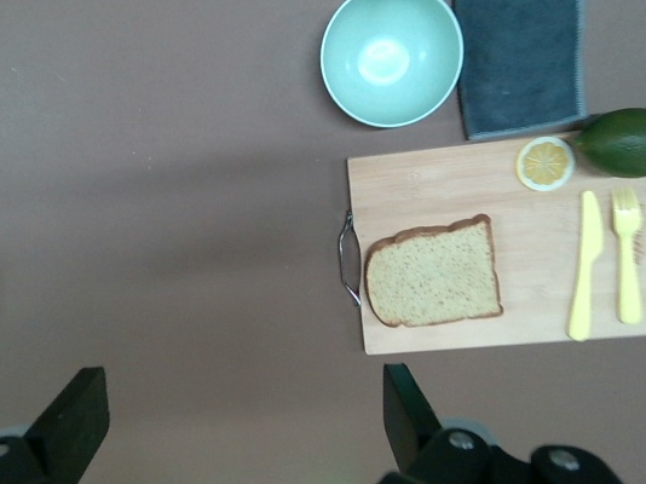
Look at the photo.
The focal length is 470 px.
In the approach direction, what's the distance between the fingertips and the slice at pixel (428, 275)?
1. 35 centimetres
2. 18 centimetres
1
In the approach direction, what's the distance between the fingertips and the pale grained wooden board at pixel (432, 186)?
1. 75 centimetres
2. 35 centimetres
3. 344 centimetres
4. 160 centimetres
2
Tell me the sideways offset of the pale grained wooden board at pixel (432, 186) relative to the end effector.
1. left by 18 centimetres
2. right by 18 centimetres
2
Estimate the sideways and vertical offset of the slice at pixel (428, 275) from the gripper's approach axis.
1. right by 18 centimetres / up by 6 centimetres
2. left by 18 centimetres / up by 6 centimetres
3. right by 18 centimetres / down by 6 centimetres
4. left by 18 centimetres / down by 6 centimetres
3
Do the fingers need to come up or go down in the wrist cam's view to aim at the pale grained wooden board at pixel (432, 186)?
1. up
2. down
1
